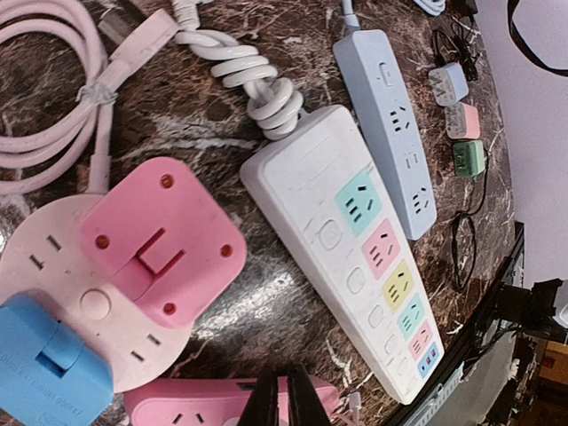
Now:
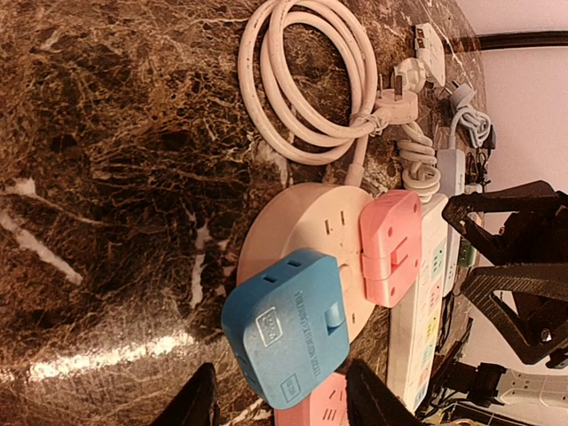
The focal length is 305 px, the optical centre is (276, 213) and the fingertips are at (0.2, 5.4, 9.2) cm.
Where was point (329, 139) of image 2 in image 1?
[46, 149]
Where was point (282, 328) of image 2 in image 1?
out of view
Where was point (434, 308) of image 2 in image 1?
[391, 263]
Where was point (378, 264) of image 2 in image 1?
[117, 283]
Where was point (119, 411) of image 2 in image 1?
out of view
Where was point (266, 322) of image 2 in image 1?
out of view
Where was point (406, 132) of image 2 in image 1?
[201, 56]
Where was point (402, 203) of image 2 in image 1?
[114, 194]
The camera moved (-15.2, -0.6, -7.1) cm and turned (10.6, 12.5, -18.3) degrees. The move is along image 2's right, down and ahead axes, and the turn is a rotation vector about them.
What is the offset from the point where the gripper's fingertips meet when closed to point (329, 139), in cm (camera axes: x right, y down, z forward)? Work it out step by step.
Same point in image 1: (46, 149)
Lens distortion: too large to triangulate
Depth ≈ 16.8 cm
Right of the camera = (x - centre x) × depth / focal length = (329 - 276) × 16.8 / 305 = 2.9 cm
Down from the camera = (y - centre y) × depth / focal length = (139 - 213) × 16.8 / 305 = -4.1 cm
From the fingertips = (right, down, depth) - fingertips = (2.9, -4.1, 16.8) - (0.2, 5.4, 9.2) = (2.7, -9.5, 7.6) cm
Between the fingers? no
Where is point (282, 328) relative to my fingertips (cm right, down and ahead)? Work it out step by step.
Same point in image 1: out of view, so can't triangulate
Depth ≈ 11.0 cm
Right of the camera ≈ 0.2 cm
Down from the camera ≈ 4.3 cm
From the fingertips = (right, down, depth) - fingertips = (0.2, 4.3, 11.0) - (0.2, 5.4, 9.2) = (0.0, -1.1, 1.8) cm
Between the fingers? no
